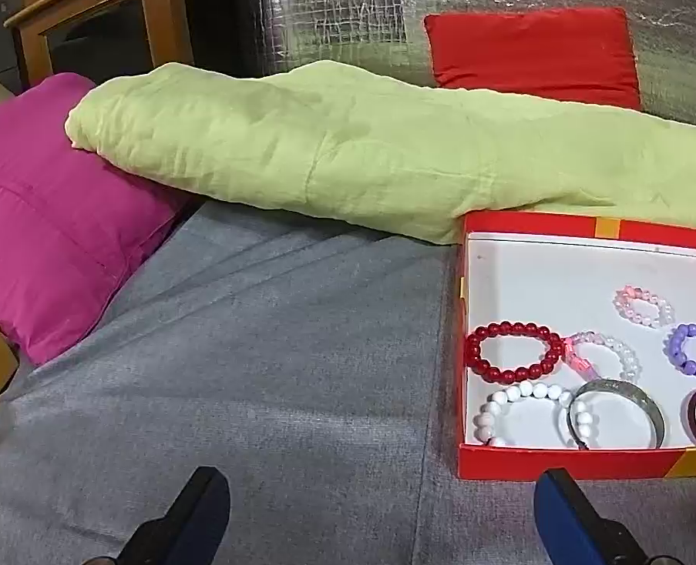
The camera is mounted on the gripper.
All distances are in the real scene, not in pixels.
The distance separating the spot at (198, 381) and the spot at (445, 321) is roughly 18.4 cm.
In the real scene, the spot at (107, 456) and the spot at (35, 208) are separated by 28.6 cm, point to point.
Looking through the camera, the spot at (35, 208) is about 40.5 cm away.
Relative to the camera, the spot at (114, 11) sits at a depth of 74.3 cm.
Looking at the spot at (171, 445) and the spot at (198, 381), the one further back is the spot at (198, 381).
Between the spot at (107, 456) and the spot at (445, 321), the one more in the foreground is the spot at (107, 456).
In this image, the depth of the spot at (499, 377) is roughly 27.8 cm.
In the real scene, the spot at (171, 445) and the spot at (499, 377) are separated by 21.0 cm, point to point.
